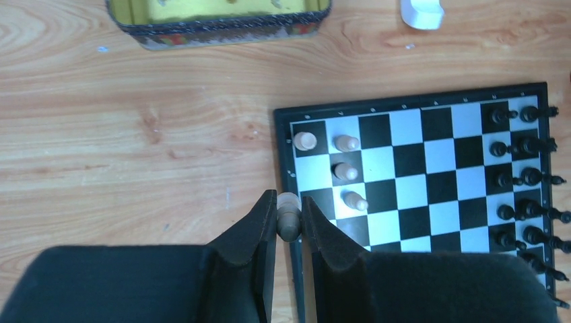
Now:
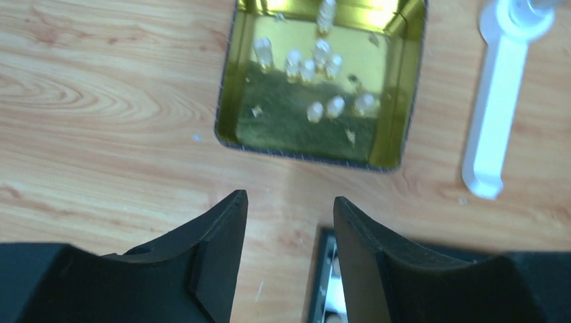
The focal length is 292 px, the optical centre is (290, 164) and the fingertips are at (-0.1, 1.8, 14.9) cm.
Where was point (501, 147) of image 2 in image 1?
out of view
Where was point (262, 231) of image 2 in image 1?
[210, 133]
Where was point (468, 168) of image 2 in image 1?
[405, 4]
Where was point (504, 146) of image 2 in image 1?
out of view
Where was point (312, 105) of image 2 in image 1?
out of view
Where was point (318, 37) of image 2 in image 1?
out of view
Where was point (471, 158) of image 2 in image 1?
out of view
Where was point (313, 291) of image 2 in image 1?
[282, 180]
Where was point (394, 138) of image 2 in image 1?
out of view
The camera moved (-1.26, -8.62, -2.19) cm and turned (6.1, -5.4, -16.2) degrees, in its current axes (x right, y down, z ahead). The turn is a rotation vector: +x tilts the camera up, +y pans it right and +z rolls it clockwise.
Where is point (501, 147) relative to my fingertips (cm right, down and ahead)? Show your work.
Same point in image 1: out of view, so can't triangulate
Depth by eye ≈ 28.9 cm
Right of the camera ≈ 21.2 cm
Down from the camera ≈ -1.7 cm
Offset = (right, down, depth) - fingertips = (21.2, -1.7, 28.9) - (-0.1, 1.8, 14.9) = (21.3, -3.5, 14.0) cm
Would the fingertips close on that exact spot? no
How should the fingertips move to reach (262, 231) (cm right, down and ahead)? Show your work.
Same point in image 1: (210, 133)
Lens distortion: small
Without the rotation = (210, 133) rotated by (-6.1, 5.4, 16.2) degrees = (246, 147)
Parallax in y = 147 - 231 = -84 px
Pixels from centre = 147 - 164 = -17 px
Depth = (focal length · move down - pixels from centre · move ahead) / parallax = (292 · (-8.62) - (-17) · (-2.19)) / (-84) = (-2517.04 - 37.23) / (-84) = -2554.27 / (-84) = 30.4 cm
Right of the camera = (x - centre x) · depth / focal length = (262 - 290) · 30.4 / 292 = -2.9 cm
Down from the camera = (y - centre y) · depth / focal length = (231 - 164) · 30.4 / 292 = 7.0 cm
Offset = (right, down, depth) - fingertips = (-2.9, 7.0, 30.4) - (-0.1, 1.8, 14.9) = (-2.8, 5.2, 15.5) cm
Would the fingertips close on that exact spot? no
